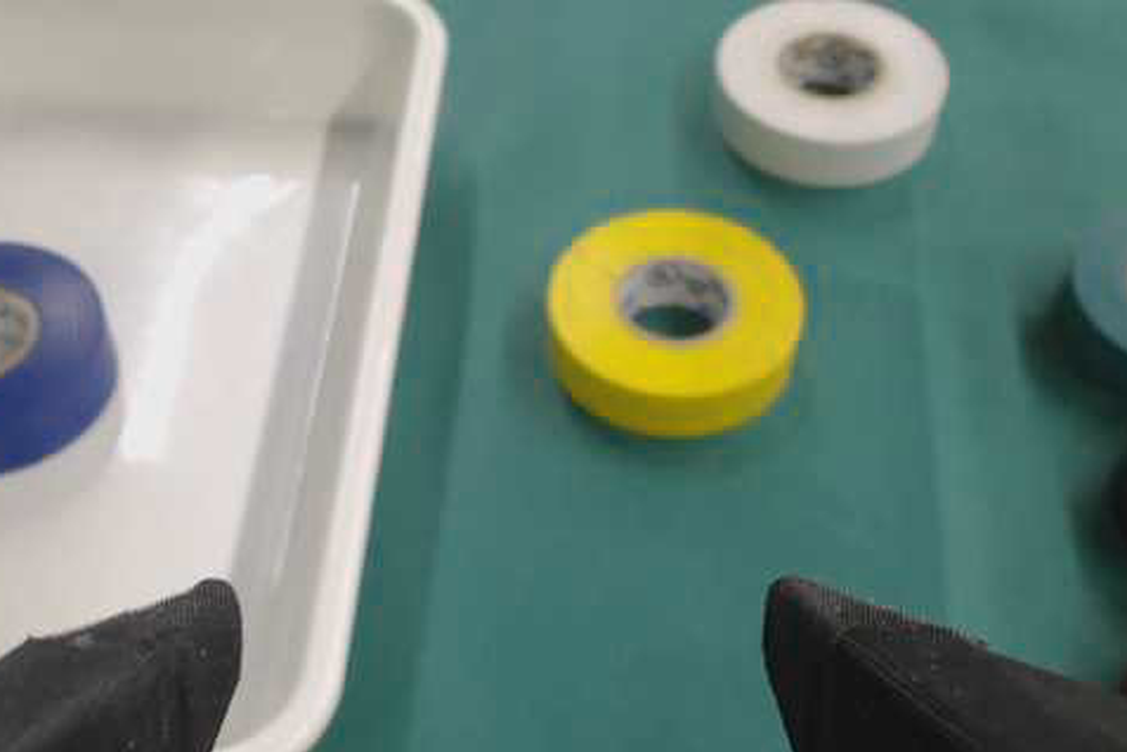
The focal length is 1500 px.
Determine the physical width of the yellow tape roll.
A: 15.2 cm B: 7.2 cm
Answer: B: 7.2 cm
